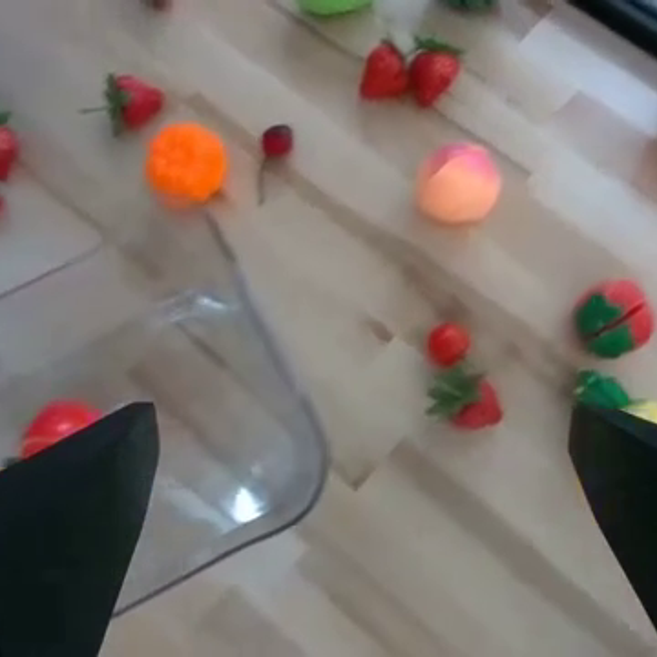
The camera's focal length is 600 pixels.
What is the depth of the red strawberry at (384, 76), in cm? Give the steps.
True size ≈ 3.5 cm
Opposite edges: (384, 41), (384, 97)
Apparent size = 97 - 41 = 56 px
Depth = focal length × true size / apparent size = 600 × 3.5 / 56 = 37.5 cm
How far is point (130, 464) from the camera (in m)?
0.09
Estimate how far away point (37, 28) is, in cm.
44.7
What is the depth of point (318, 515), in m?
0.35
